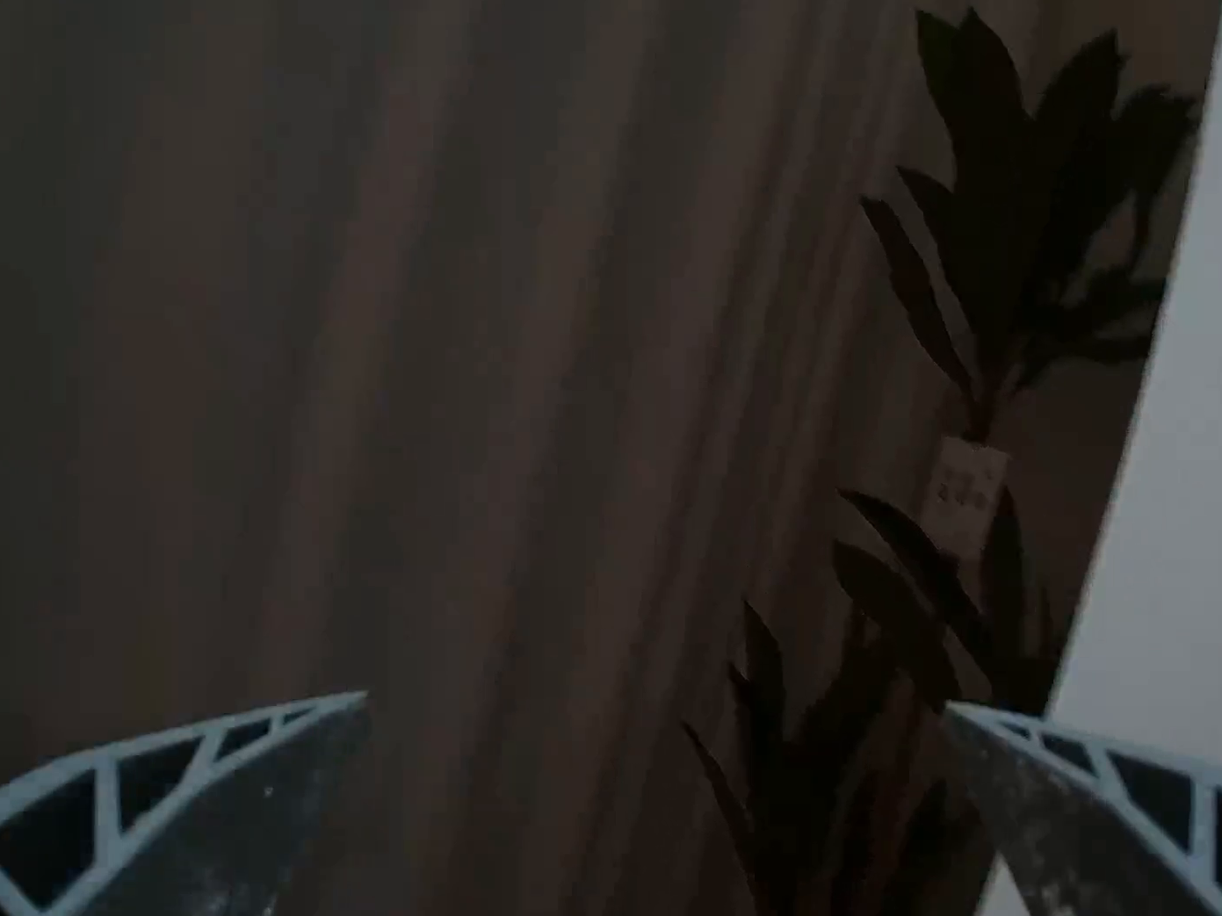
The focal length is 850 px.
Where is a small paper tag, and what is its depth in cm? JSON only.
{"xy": [971, 471], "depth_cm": 95.0}
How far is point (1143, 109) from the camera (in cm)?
93.8
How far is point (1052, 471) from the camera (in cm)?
120.0
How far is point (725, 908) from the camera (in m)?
1.269
